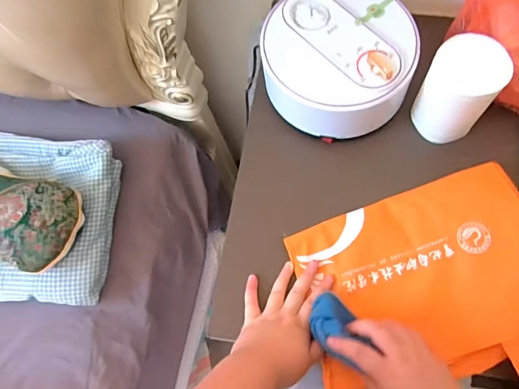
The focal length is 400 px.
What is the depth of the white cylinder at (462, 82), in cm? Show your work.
Edge pixels: (496, 40), (419, 134)
True size ≈ 15.4 cm
Apparent size = sqrt((496 - 419)^2 + (134 - 40)^2) = 122 px
Depth = focal length * true size / apparent size = 400 * 15.4 / 122 = 50.5 cm
